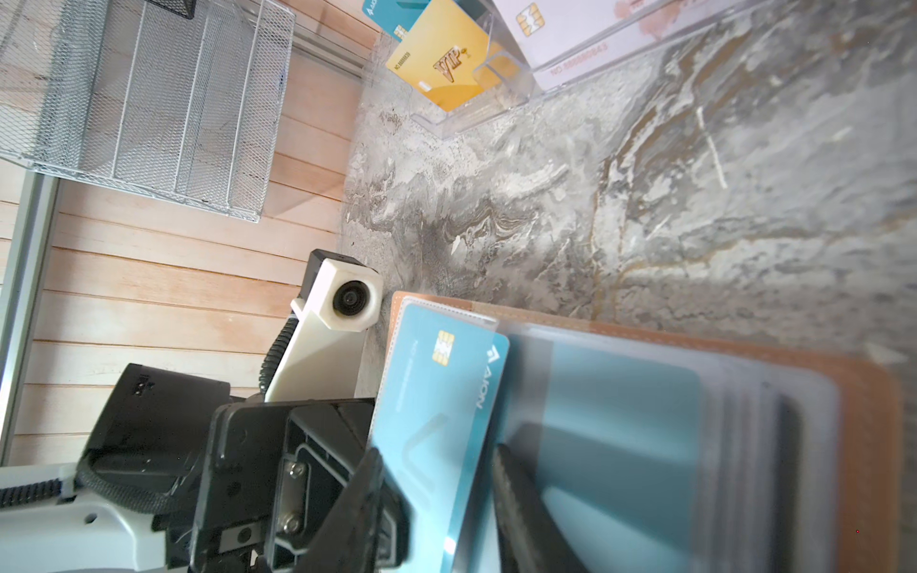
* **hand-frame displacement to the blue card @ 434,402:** right 1 mm; up 5 mm; forward 17 mm
